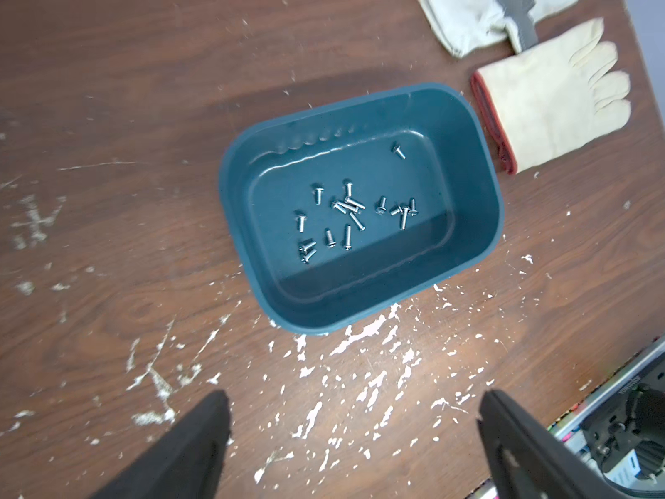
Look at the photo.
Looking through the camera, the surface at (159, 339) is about 26.2 centimeters away.
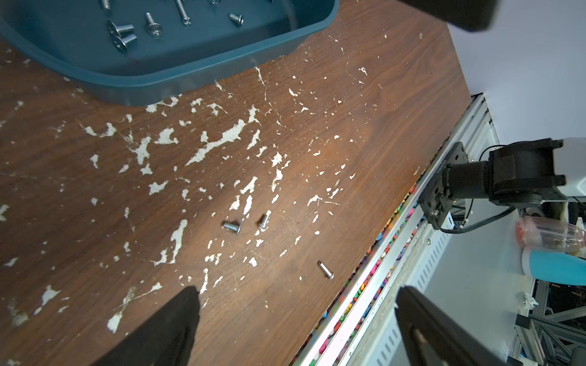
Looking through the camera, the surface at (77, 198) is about 14.6 centimeters away.
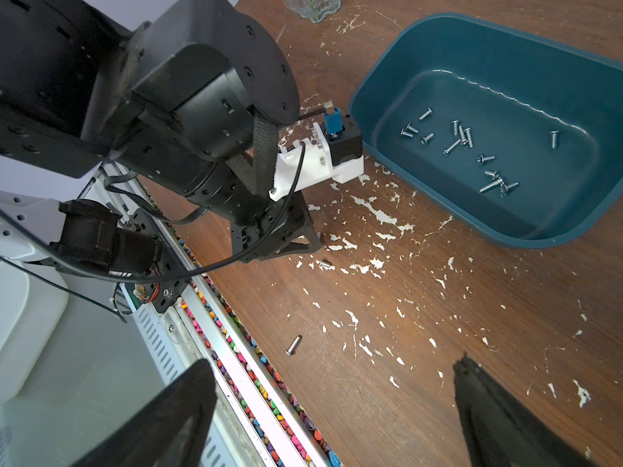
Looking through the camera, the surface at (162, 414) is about 7.6 centimeters away.
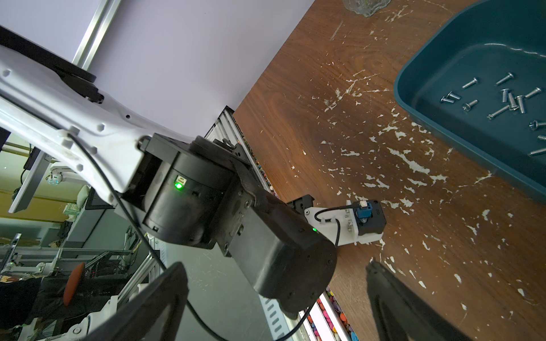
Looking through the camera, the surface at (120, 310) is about 6.7 centimeters away.
